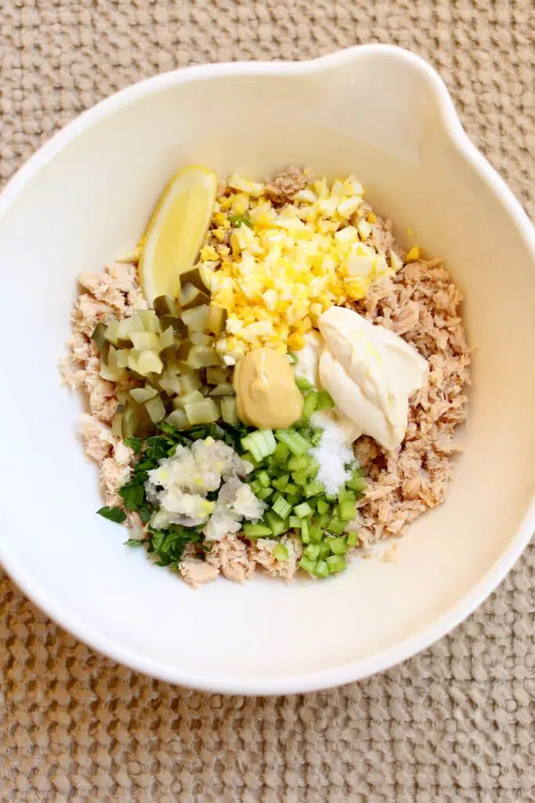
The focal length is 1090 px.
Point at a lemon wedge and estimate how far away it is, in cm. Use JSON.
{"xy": [175, 230], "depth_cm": 42.5}
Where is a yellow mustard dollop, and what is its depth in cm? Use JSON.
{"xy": [266, 390], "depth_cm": 40.0}
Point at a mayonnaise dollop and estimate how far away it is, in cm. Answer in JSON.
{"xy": [369, 374], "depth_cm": 40.3}
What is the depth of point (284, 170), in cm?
43.3
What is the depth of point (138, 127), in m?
0.403
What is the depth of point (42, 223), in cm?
40.2
